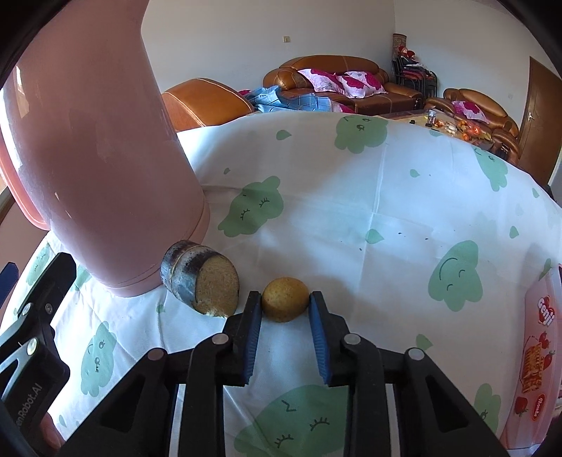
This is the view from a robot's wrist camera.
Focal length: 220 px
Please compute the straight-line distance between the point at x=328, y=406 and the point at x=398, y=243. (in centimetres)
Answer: Approximately 11.9 cm.
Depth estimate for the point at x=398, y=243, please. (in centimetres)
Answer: Approximately 14.4 cm.
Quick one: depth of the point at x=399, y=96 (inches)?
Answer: Approximately 80.3 in.
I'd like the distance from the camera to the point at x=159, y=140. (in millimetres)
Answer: Approximately 114 mm.
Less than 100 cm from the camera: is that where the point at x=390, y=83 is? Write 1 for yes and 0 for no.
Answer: 0
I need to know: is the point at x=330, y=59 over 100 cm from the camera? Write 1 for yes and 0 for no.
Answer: 1
